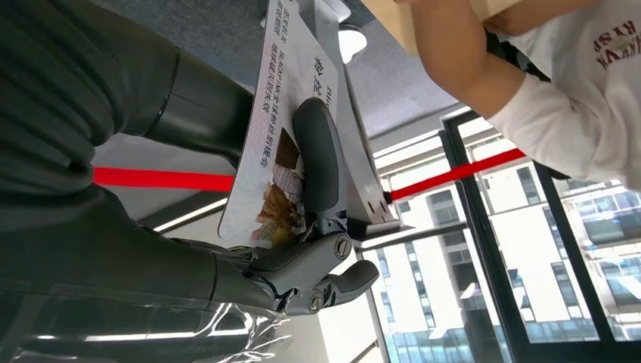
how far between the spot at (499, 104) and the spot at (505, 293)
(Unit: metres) About 2.906m, straight-line.
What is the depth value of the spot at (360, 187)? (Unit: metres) That's 1.165m.
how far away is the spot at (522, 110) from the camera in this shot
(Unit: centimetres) It's about 52.8cm away.
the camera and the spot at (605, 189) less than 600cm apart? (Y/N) Y.
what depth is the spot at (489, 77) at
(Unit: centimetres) Its depth is about 50.4cm.
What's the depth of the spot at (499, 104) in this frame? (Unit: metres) The spot at (499, 104) sits about 0.532m away.
